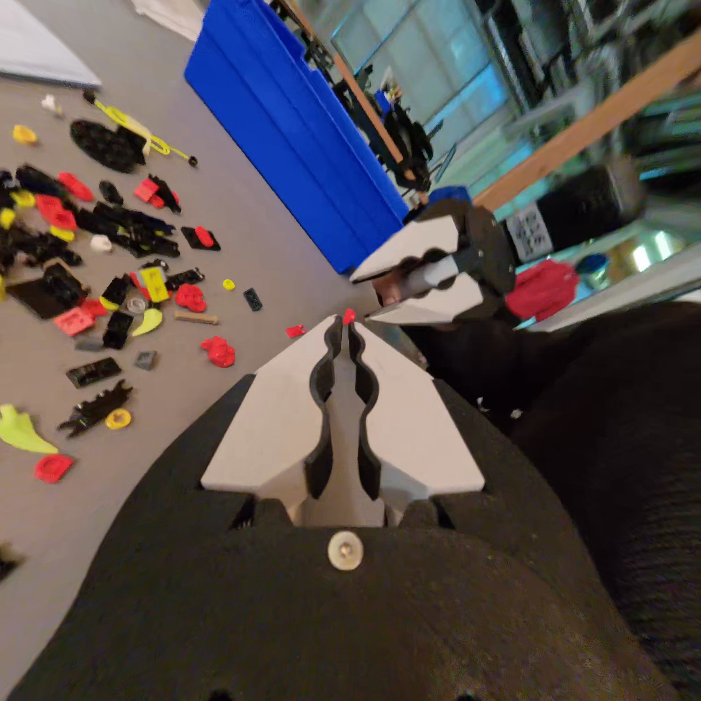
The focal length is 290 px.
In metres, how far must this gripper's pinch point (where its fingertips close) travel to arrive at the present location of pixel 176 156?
0.220

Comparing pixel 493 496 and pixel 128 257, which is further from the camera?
pixel 128 257

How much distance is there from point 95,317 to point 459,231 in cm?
22.9

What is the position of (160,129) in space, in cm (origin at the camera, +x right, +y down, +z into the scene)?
(-15.5, -17.9, 23.9)

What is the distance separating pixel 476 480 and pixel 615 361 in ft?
0.944

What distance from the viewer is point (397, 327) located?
1.563ft

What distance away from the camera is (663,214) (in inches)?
113.11

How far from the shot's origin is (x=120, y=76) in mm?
232

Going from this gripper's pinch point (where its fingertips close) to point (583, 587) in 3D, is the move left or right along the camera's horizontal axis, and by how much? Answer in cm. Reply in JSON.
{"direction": "right", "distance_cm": 3.9}

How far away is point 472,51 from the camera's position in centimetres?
483.2

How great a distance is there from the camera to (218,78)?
1.002 ft

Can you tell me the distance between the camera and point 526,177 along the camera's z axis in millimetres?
2353

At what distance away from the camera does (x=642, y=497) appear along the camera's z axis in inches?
6.59

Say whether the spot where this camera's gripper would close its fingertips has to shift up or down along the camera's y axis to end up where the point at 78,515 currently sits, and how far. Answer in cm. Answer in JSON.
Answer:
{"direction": "down", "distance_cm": 7.0}

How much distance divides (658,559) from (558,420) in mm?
130

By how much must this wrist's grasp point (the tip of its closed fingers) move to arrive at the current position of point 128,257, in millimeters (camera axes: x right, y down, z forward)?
(-121, -36, 8)

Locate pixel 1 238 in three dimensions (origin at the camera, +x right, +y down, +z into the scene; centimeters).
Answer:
(-13.9, -4.5, 11.7)

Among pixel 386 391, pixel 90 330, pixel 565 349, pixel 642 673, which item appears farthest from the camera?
pixel 565 349

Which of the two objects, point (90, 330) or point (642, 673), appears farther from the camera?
point (90, 330)

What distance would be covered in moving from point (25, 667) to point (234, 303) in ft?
0.577

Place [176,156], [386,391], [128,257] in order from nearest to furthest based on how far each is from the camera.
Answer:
[386,391]
[128,257]
[176,156]

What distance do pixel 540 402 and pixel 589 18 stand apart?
4751 mm

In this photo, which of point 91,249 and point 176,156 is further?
point 176,156

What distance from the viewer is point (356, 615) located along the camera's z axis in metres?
0.043

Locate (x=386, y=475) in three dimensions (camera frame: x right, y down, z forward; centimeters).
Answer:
(0.8, 3.0, 7.0)

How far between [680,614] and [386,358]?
0.556 feet

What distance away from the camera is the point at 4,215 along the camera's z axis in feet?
0.388
